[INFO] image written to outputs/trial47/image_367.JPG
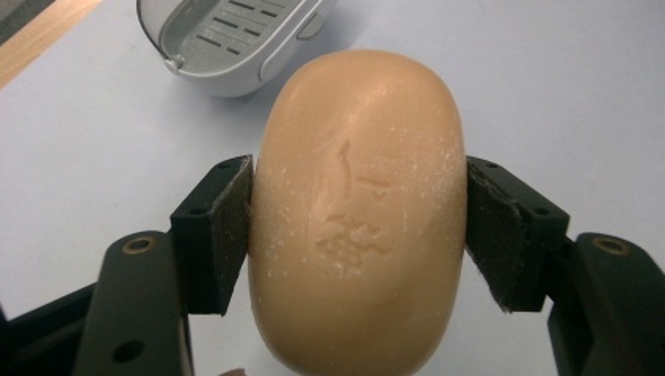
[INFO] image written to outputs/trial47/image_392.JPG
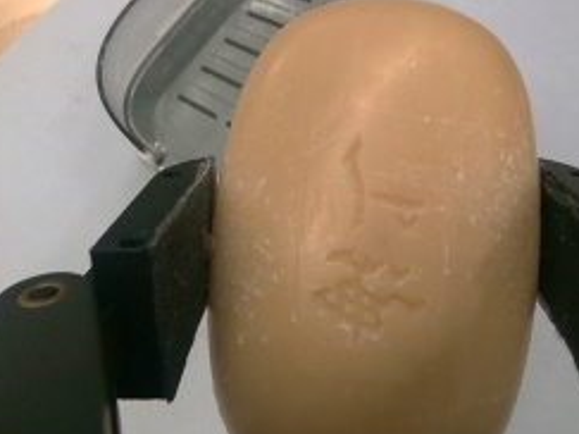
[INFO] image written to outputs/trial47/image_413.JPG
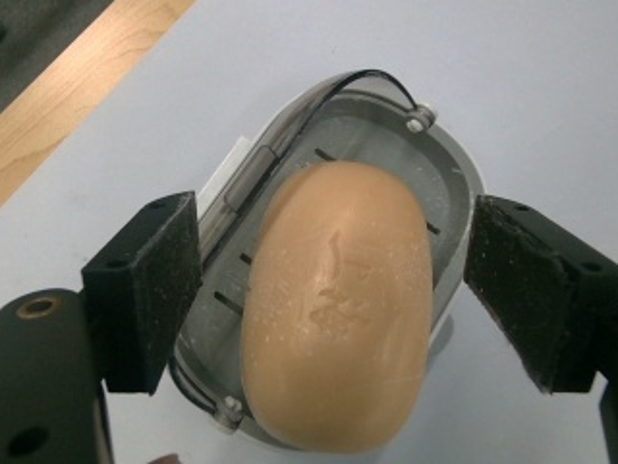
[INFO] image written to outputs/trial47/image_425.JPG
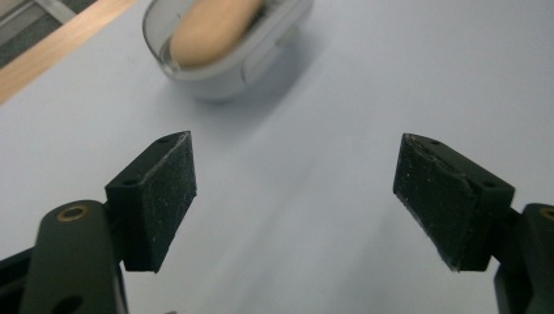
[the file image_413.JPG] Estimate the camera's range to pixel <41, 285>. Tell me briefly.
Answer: The depth is 19.7 centimeters.
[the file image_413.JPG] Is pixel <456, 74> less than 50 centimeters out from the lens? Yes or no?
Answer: Yes.
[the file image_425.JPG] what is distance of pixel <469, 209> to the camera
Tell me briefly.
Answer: Somewhere near 7.2 centimeters.
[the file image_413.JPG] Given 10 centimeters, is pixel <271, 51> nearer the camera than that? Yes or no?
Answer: No.
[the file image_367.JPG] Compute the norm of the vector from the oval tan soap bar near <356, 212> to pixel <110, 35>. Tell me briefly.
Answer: About 28.1 centimeters apart.
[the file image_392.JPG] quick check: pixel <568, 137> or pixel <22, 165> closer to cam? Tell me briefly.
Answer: That's pixel <568, 137>.
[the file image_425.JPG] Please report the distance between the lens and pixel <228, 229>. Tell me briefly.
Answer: About 19.3 centimeters from the camera.
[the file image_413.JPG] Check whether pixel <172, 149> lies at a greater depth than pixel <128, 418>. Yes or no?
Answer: Yes.
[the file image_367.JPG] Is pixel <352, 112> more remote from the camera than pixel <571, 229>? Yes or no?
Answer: No.
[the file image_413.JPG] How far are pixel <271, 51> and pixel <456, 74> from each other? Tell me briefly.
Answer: It comes to 9.6 centimeters.
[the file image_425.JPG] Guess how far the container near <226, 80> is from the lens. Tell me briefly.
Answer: I'd say 19.7 centimeters.
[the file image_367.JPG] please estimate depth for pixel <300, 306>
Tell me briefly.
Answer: 8.0 centimeters from the camera.
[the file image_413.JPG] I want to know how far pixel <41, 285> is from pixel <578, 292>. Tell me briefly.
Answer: About 21.4 centimeters, straight-line.
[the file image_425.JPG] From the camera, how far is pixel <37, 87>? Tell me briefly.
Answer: Roughly 24.2 centimeters.
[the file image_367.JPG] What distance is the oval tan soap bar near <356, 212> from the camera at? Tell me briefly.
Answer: The oval tan soap bar near <356, 212> sits about 8.0 centimeters away.
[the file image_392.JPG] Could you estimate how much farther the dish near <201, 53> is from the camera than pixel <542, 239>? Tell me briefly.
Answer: That's about 12.5 centimeters.
